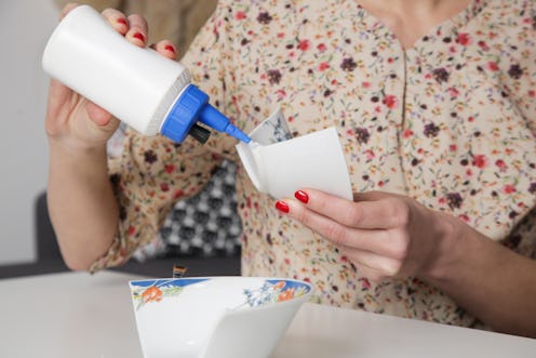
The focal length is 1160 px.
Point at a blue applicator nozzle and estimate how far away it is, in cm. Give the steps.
Location: (220, 123)
Edge pixels: (201, 110), (250, 141)
Span in the image = sqrt((250 - 201)^2 + (141 - 110)^2) = 58 px
Actual span: about 4.9 cm
Distance = focal length * actual span / span in the image = 1160 * 4.9 / 58 = 98.0 cm
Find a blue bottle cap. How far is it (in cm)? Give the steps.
Location: (184, 114)
Edge pixels: (169, 137), (199, 90)
Span in the image = sqrt((199 - 169)^2 + (137 - 90)^2) = 56 px
Actual span: about 4.7 cm
Distance = focal length * actual span / span in the image = 1160 * 4.7 / 56 = 97.4 cm
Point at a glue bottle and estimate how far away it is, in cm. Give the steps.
Location: (131, 79)
Edge pixels: (53, 34), (248, 142)
Span in the image = sqrt((248 - 53)^2 + (142 - 34)^2) = 223 px
Actual span: about 19.0 cm
Distance = focal length * actual span / span in the image = 1160 * 19.0 / 223 = 98.8 cm
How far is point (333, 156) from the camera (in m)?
0.936
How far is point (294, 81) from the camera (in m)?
1.362
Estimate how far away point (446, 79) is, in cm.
134.6
